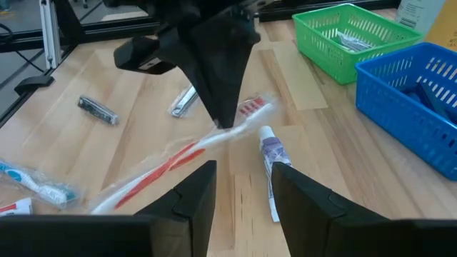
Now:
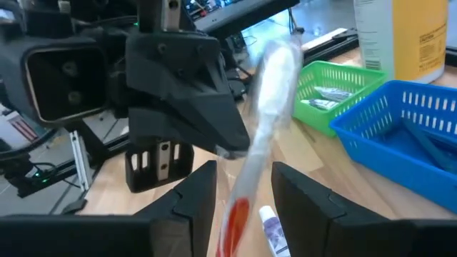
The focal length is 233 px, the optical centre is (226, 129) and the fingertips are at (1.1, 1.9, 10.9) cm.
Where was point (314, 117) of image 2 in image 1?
[333, 58]
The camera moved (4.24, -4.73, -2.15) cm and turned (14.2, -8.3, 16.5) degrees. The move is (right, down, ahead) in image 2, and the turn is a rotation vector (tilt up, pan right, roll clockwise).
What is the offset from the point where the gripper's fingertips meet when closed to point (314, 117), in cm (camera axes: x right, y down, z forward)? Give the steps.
In image 1: (333, 58)
Lens distortion: small
With the camera's turn undone = (333, 58) rotated by (-14.2, 8.3, -16.5) degrees = (351, 82)
Parallax in x = 351 − 314 = 37 px
Pixels from centre = 351 − 226 = 125 px
Depth = (focal length × move right − pixels from centre × move ahead) ÷ parallax = (233 × 4.24 − 125 × (-2.15)) ÷ 37 = (987.92 − (-268.75)) ÷ 37 = 1256.67 ÷ 37 = 34.0 cm
Right of the camera = (x − centre x) × depth ÷ focal length = (314 − 226) × 34.0 ÷ 233 = 12.8 cm
Down from the camera = (y − centre y) × depth ÷ focal length = (117 − 129) × 34.0 ÷ 233 = -1.8 cm
From the fingertips = (right, down, depth) − fingertips = (12.8, -1.8, 34.0) − (1.1, 1.9, 10.9) = (11.7, -3.7, 23.1) cm
Between the fingers? no
